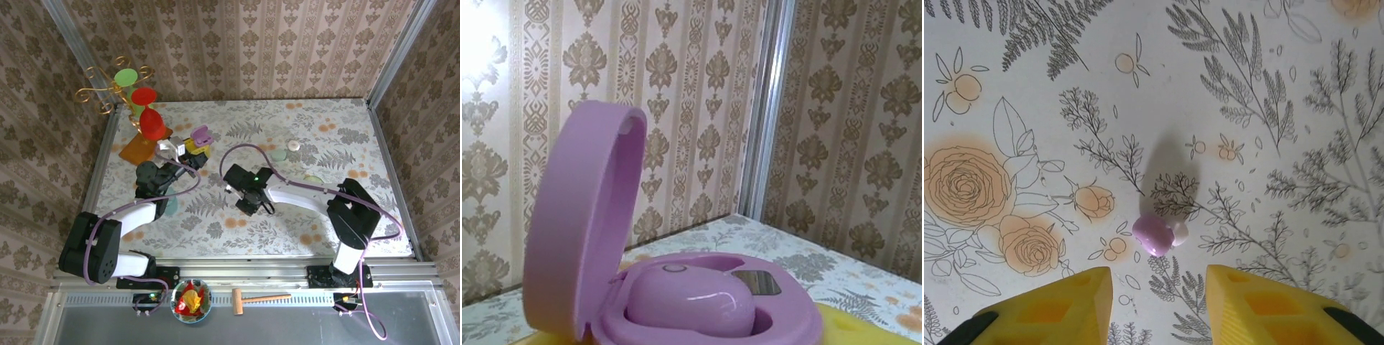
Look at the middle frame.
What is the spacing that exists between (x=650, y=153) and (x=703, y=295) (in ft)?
2.115

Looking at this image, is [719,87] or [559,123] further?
[719,87]

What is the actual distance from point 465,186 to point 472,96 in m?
0.103

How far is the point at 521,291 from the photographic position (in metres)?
0.555

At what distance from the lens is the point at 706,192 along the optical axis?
850 mm

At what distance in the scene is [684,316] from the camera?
2.58 inches

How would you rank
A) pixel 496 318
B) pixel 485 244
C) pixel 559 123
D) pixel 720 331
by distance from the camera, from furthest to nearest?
pixel 559 123, pixel 485 244, pixel 496 318, pixel 720 331

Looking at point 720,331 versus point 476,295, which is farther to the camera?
point 476,295

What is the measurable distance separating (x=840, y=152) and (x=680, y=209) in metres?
0.322

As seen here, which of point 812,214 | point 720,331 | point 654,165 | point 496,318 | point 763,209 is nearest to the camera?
point 720,331

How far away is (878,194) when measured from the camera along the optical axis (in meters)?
0.773

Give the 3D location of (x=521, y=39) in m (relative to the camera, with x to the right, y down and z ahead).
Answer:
(-0.198, -0.156, 0.504)

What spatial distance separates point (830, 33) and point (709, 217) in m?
0.426

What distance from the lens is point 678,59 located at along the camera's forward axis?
2.301 ft

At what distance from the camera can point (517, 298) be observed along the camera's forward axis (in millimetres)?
543

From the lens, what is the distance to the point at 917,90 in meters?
0.710

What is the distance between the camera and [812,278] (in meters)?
0.673

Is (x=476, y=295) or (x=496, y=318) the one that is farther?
(x=476, y=295)

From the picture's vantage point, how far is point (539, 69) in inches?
20.84

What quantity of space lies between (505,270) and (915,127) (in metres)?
0.674

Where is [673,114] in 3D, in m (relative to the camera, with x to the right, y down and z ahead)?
(-0.031, -0.098, 0.723)

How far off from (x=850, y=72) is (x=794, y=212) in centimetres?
30.0

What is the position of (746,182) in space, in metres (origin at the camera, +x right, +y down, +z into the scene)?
(0.118, 0.022, 0.931)
